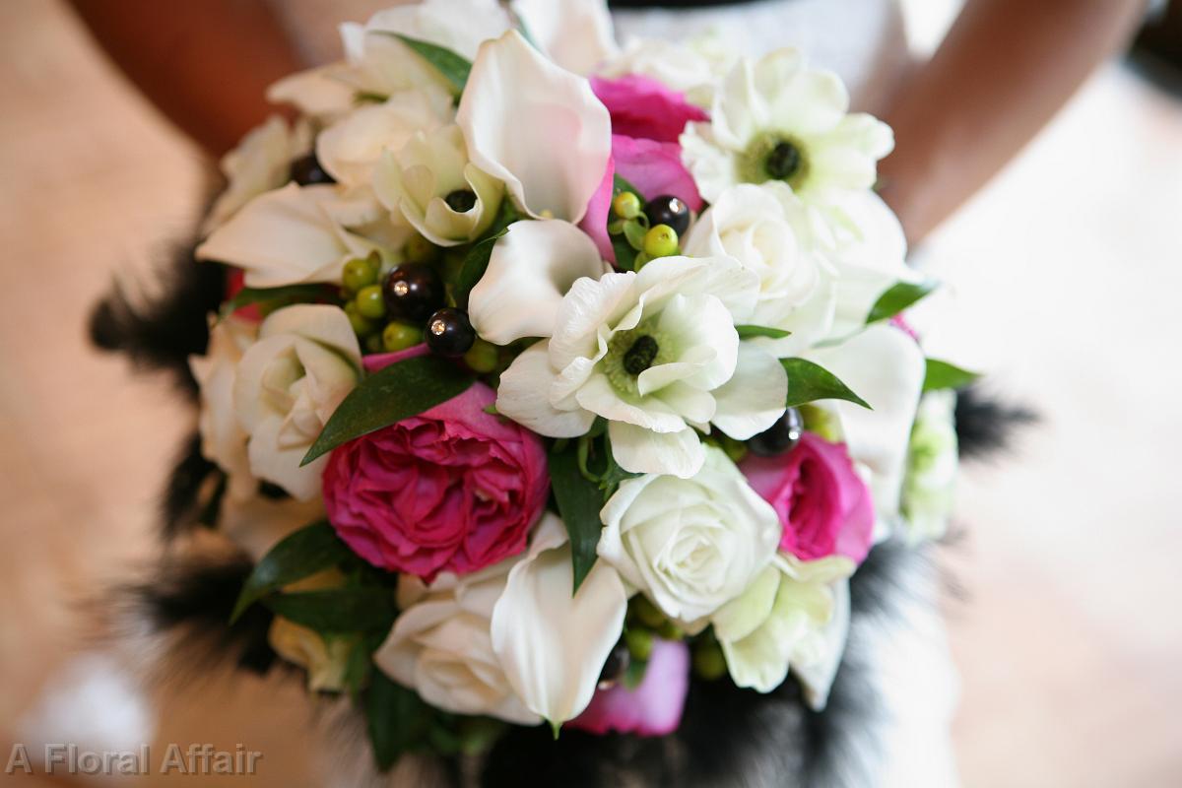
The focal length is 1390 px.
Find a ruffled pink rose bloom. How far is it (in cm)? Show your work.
Location: (437, 490)
Edge pixels: (329, 513), (544, 466)
Apparent size = √((544 − 329)² + (513 − 466)²) = 220 px
Actual size ≈ 6.6 cm
Depth = focal length × actual size ÷ apparent size = 1390 × 6.6 ÷ 220 = 41.7 cm
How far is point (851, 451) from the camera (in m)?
0.442
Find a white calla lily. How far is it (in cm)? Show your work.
Location: (556, 625)
Edge pixels: (554, 724), (560, 521)
Apparent size = √((560 − 554)² + (724 − 521)²) = 203 px
Actual size ≈ 6.1 cm
Depth = focal length × actual size ÷ apparent size = 1390 × 6.1 ÷ 203 = 41.8 cm
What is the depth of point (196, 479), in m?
0.543
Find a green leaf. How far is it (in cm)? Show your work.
Location: (390, 399)
Edge pixels: (300, 463), (456, 366)
Apparent size = √((456 − 300)² + (463 − 366)²) = 184 px
Actual size ≈ 5.4 cm
Depth = focal length × actual size ÷ apparent size = 1390 × 5.4 ÷ 184 = 40.8 cm
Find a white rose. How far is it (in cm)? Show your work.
Location: (294, 390)
Edge pixels: (274, 482), (314, 305)
Apparent size = √((314 − 274)² + (482 − 305)²) = 181 px
Actual size ≈ 5.6 cm
Depth = focal length × actual size ÷ apparent size = 1390 × 5.6 ÷ 181 = 43.0 cm
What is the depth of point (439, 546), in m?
0.419
